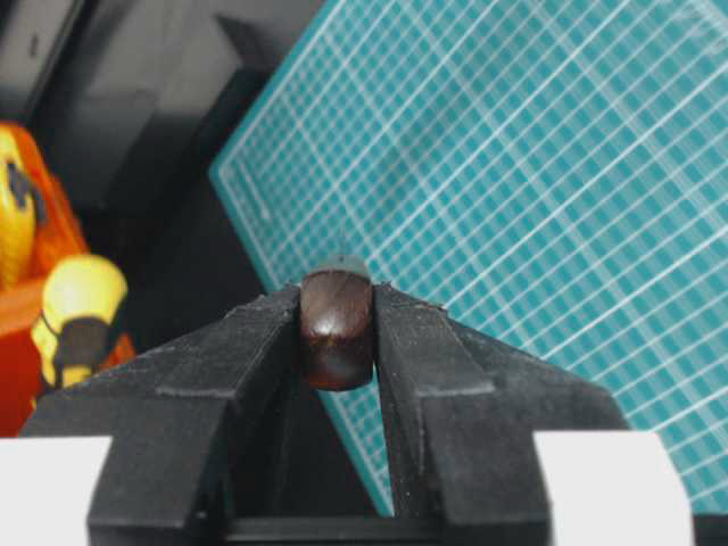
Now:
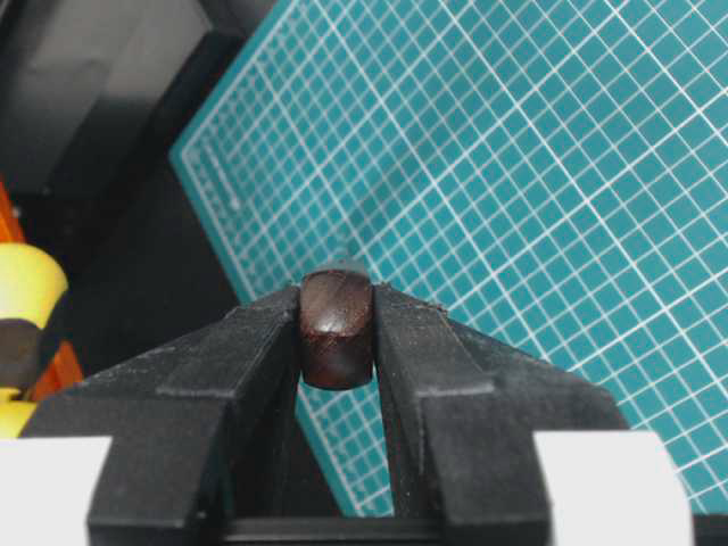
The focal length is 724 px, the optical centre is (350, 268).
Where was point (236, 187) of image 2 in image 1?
[266, 200]
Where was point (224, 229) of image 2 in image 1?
[257, 237]
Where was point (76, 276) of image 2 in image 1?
[130, 280]
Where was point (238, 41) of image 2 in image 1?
[265, 76]
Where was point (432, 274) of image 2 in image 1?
[432, 274]
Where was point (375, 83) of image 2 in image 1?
[382, 111]
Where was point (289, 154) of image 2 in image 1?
[310, 171]
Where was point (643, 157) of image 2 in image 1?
[598, 173]
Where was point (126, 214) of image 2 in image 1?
[172, 225]
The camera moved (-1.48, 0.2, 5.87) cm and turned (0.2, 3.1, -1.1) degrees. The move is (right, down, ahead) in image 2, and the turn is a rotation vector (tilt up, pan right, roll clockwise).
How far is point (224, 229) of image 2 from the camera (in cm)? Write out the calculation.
Match in image 1: (257, 237)
Lens distortion: small
Without the rotation = (257, 237) rotated by (-0.2, -3.1, 1.1) degrees = (217, 237)
Shift in y = 237 - 229 = 8 px, too small to triangulate
Estimated depth ≈ 41.1 cm
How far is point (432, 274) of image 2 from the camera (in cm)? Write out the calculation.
Match in image 1: (432, 274)
Lens distortion: small
Without the rotation = (432, 274) rotated by (-0.2, -3.1, 1.1) degrees = (392, 278)
Shift in x = 392 - 432 = -40 px
Pixels from centre = 392 - 350 = 42 px
Depth = (focal length * move right - pixels from centre * move ahead) / shift = (724 * (-1.48) - 42 * 5.87) / (-40) = (-1071.52 - 246.54) / (-40) = -1318.06 / (-40) = 33.0 cm
